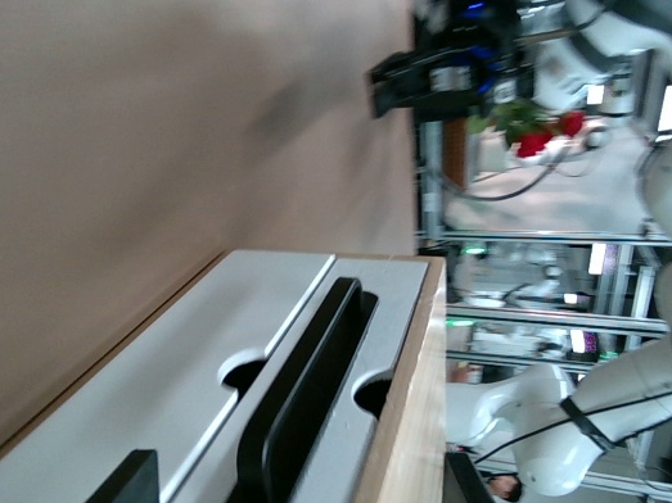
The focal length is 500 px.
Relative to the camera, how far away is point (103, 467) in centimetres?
24.4

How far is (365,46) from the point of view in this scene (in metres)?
0.938

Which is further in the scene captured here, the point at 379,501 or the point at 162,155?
the point at 162,155

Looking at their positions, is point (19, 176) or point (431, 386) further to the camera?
point (431, 386)

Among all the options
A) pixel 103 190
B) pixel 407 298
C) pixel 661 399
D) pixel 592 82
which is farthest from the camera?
pixel 661 399

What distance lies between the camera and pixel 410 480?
276 millimetres

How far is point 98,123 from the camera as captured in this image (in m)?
0.324

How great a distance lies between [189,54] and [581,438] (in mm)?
743

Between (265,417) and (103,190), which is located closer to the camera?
(265,417)

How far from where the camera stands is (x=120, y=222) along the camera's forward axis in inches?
13.64

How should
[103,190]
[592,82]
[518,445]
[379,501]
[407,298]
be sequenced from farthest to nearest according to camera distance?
[518,445], [592,82], [407,298], [103,190], [379,501]

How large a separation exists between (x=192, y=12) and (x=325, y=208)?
379mm

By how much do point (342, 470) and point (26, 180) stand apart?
0.230 metres

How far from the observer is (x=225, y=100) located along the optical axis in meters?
0.472

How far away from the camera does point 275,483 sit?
21.4 cm

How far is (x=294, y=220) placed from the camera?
0.643 m

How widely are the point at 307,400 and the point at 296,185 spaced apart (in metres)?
0.422

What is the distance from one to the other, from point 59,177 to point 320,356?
188 millimetres

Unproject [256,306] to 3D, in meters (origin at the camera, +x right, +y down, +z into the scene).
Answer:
(-0.060, 0.041, 0.373)

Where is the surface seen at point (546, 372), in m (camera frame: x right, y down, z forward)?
(0.364, 0.210, 0.850)

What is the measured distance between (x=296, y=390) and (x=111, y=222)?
7.41 inches

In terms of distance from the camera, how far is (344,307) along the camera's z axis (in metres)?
0.311

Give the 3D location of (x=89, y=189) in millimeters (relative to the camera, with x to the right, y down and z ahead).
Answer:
(-158, -40, 319)
